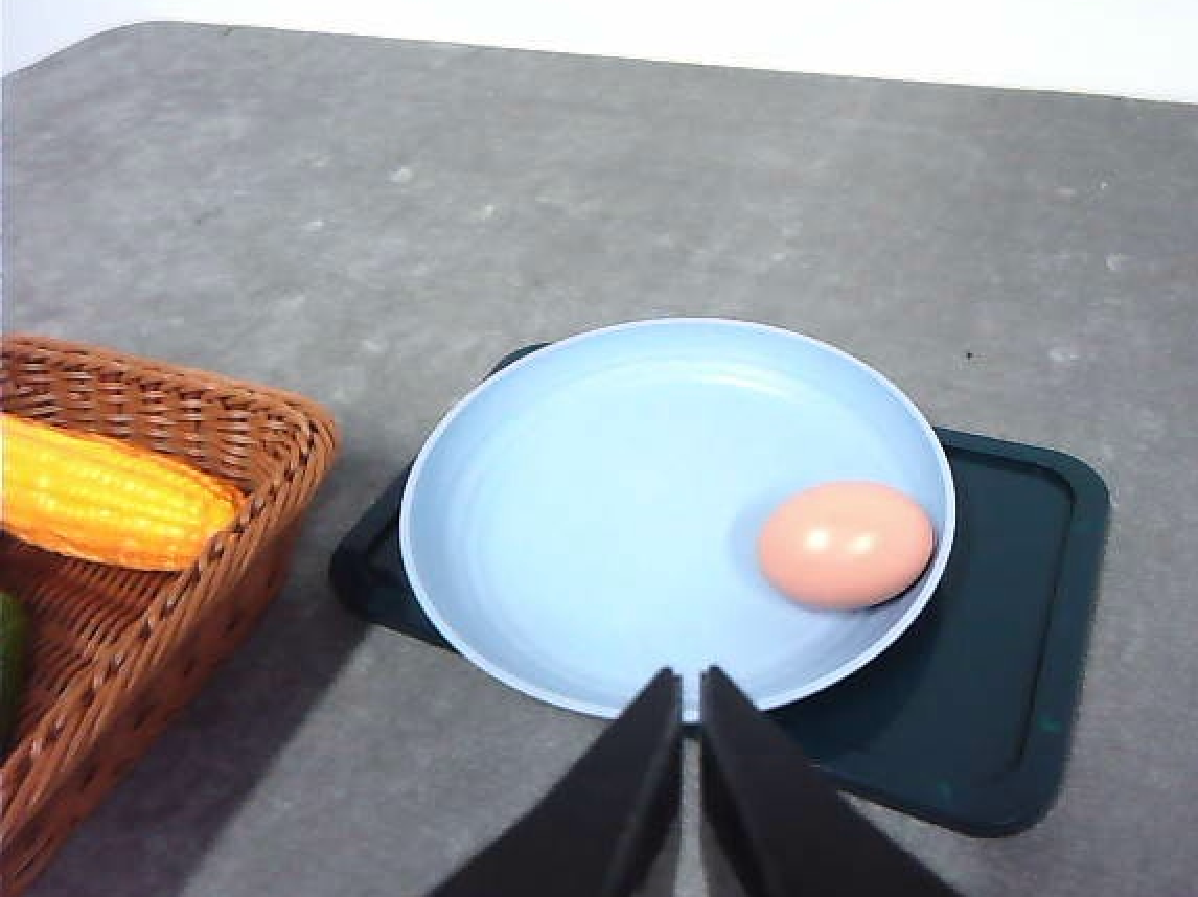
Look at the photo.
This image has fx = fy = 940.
Set the gripper width for the pinkish-brown egg seen at (847, 542): how wide is it? Answer: 5.7 centimeters wide.
Who's farther from the camera here, the pinkish-brown egg seen at (847, 542) or the blue plate seen at (605, 513)? Answer: That would be the blue plate.
What depth does the camera see the flat black tray seen at (1004, 657) at? Answer: Close to 31.4 centimeters.
